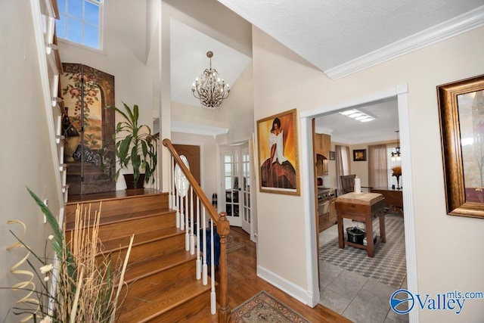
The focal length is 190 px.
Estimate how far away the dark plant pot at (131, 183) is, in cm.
290.8
